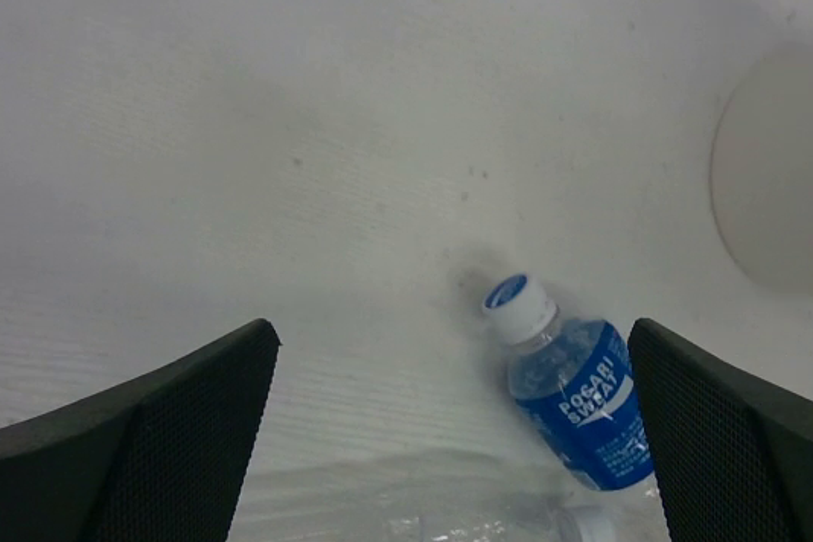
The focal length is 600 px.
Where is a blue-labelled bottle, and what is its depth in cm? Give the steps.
Pixel: (570, 372)
Edges: (541, 285), (607, 488)
Apparent size = √((607 − 541)² + (488 − 285)²) = 213 px
Real size ≈ 10.6 cm
Depth = focal length × real size ÷ apparent size = 600 × 10.6 ÷ 213 = 29.9 cm
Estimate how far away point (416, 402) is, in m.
0.30
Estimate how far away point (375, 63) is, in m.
0.28
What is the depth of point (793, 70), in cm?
33.5
